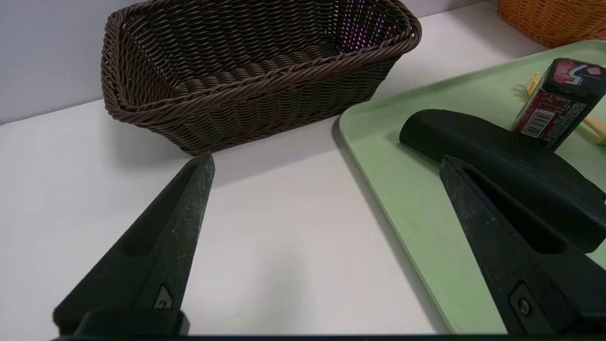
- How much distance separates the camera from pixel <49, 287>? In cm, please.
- Pixel <49, 287> has a depth from the camera of 26.6 centimetres.
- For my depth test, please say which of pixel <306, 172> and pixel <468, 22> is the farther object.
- Between pixel <306, 172> and pixel <468, 22>, the greater distance from the camera belongs to pixel <468, 22>.
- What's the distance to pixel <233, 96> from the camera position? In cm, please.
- Pixel <233, 96> is at a depth of 25.3 centimetres.
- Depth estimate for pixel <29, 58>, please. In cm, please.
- Pixel <29, 58> is at a depth of 36.0 centimetres.
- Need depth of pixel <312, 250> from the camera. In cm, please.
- Judging by eye, pixel <312, 250> is 26.8 centimetres from the camera.
